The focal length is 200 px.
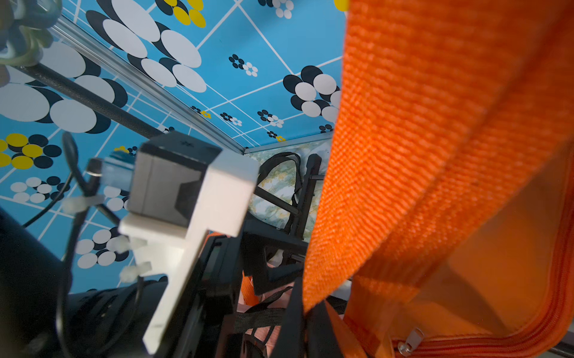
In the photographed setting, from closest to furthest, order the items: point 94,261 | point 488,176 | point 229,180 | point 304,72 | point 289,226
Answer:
point 488,176 < point 229,180 < point 304,72 < point 289,226 < point 94,261

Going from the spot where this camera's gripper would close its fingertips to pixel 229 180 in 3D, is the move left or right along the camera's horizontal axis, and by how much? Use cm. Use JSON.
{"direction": "left", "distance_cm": 2.9}

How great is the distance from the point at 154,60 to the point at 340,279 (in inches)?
27.45

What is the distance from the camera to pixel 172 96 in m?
0.651

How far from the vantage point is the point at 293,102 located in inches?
21.16

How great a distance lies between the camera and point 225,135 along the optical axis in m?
0.783

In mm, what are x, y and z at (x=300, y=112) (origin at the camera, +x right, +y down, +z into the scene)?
(8, -165, 560)

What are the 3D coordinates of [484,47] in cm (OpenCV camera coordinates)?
(3.5, -2.3, 3.8)

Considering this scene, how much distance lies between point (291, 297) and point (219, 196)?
0.156ft

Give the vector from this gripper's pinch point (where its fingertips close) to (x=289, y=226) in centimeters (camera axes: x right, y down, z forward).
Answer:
(-2.0, 6.6, 39.0)

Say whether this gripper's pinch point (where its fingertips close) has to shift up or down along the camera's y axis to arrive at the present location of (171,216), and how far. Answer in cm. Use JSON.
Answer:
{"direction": "up", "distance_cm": 3.4}

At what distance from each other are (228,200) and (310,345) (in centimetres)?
5.6

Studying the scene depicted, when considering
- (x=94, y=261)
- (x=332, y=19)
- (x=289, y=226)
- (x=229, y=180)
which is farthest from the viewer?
(x=94, y=261)

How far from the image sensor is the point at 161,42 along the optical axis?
0.482 meters

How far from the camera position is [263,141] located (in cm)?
74.3

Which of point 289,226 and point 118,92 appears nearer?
point 289,226

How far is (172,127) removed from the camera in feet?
2.200

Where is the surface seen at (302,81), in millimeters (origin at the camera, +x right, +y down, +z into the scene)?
(10, -206, 472)

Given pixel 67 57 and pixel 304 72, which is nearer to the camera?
pixel 304 72

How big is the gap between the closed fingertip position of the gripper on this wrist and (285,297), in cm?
22.4

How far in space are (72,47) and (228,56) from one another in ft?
1.320

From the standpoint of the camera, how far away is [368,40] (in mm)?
44

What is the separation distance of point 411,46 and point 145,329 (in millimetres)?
162

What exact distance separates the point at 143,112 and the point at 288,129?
0.445 meters

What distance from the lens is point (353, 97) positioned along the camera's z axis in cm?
5.1

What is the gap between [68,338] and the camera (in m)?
0.106

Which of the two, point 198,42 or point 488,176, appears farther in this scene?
point 198,42
